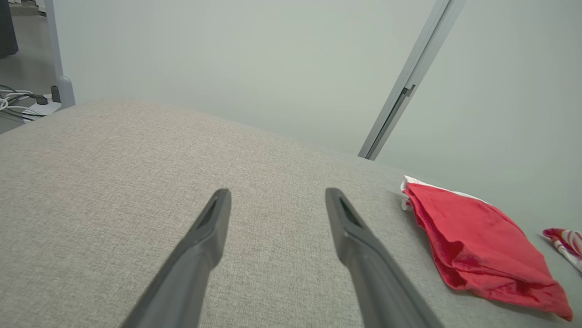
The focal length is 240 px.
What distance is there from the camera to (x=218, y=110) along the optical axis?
0.723 meters

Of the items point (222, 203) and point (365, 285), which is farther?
point (222, 203)

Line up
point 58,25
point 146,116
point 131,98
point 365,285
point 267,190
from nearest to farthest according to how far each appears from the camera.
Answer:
point 365,285, point 267,190, point 146,116, point 131,98, point 58,25

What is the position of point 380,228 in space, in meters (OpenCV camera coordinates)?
(0.106, 0.077, 0.290)

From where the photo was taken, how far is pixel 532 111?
0.698 meters

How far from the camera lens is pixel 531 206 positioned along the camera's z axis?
0.871 m

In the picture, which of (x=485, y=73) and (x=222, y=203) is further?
(x=485, y=73)

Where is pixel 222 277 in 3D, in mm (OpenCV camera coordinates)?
(-54, 90, 187)

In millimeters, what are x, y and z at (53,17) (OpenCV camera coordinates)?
(-633, -391, 576)

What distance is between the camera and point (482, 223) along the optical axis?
0.286 metres

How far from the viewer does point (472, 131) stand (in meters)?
0.744

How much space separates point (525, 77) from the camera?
2.142ft

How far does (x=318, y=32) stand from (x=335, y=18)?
51 millimetres

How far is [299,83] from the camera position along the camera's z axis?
681mm

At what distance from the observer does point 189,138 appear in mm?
347

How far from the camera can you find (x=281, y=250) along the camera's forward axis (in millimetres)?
224

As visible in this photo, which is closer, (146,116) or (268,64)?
(146,116)

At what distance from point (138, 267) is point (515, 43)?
918 mm

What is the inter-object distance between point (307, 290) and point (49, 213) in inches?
8.88

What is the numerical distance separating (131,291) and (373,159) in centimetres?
76.4

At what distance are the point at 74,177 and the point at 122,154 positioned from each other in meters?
0.057

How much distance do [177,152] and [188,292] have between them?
27.6 centimetres

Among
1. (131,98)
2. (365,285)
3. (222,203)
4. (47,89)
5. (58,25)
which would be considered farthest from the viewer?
(47,89)
